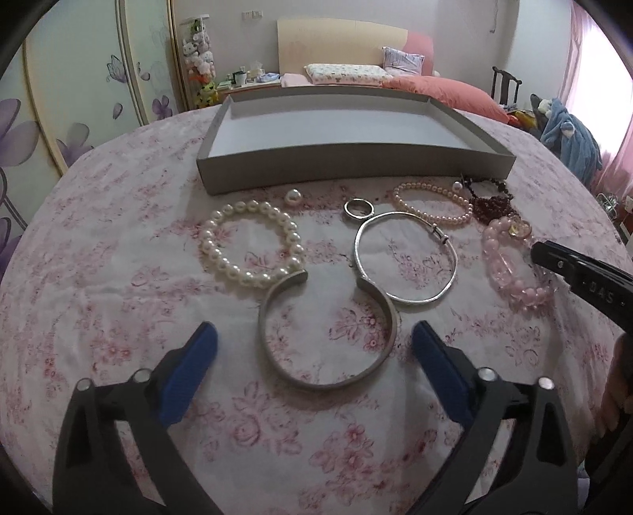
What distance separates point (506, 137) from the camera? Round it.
34 cm
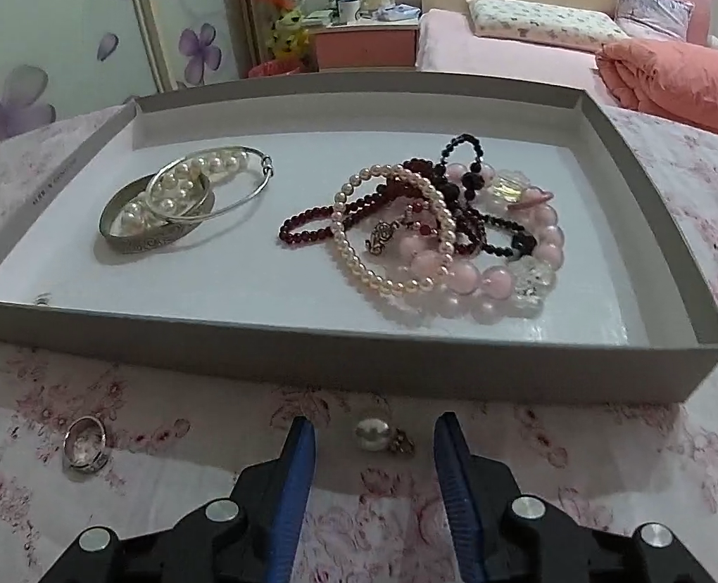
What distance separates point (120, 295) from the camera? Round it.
18 cm
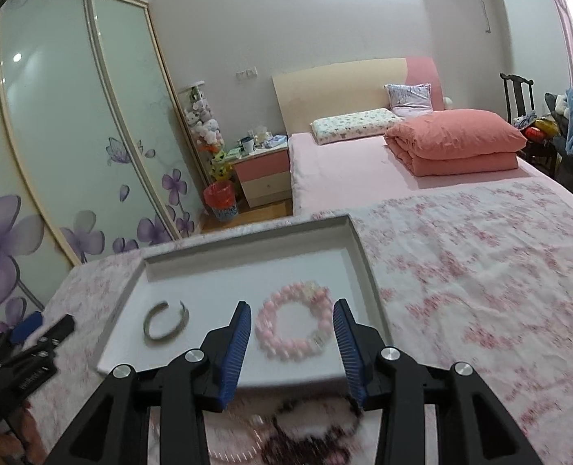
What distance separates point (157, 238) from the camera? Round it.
152 cm
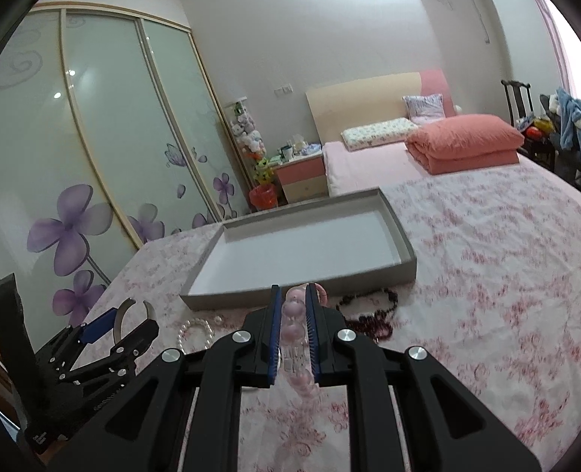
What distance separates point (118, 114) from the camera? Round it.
91 cm
